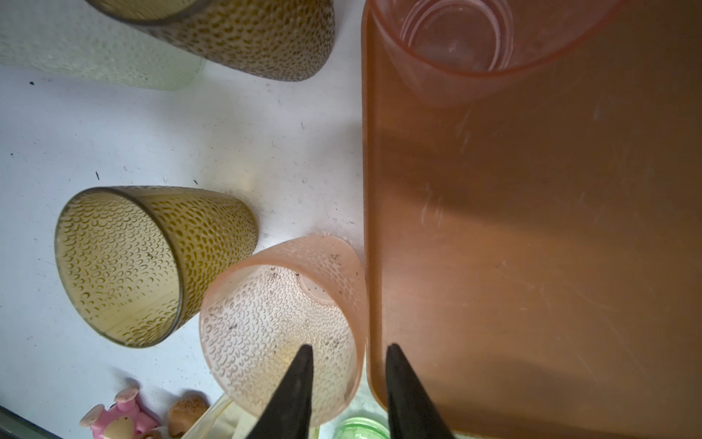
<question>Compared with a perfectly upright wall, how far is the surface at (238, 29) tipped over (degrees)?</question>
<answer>6</answer>
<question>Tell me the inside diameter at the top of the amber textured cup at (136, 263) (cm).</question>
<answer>7.0</answer>
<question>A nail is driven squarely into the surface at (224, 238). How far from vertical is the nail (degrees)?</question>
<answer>86</answer>
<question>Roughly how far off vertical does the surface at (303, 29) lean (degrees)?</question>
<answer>7</answer>
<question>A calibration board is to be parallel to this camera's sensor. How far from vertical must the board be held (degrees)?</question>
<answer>73</answer>
